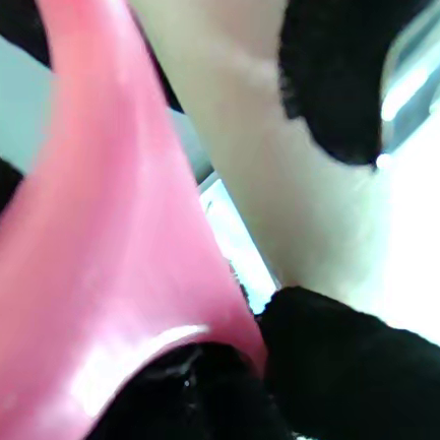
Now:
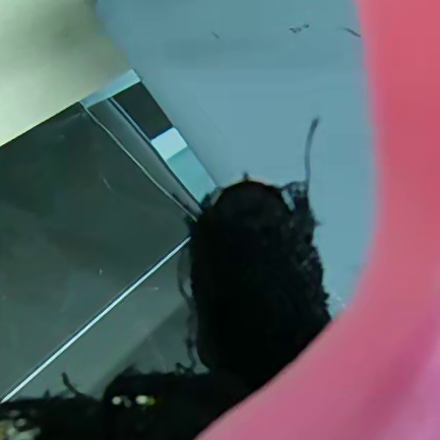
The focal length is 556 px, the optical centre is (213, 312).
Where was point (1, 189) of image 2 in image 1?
out of view
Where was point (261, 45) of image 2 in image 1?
out of view
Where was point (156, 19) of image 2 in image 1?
out of view
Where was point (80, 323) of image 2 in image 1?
out of view
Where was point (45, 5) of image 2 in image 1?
out of view
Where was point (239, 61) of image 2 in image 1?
out of view
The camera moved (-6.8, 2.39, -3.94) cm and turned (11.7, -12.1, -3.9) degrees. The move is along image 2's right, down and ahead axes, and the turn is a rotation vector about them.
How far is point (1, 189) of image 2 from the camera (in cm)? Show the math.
Same point in image 1: out of view, so can't triangulate
Estimated depth ≈ 49.1 cm
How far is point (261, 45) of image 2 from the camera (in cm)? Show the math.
Same point in image 1: out of view, so can't triangulate
Estimated depth ≈ 30.9 cm
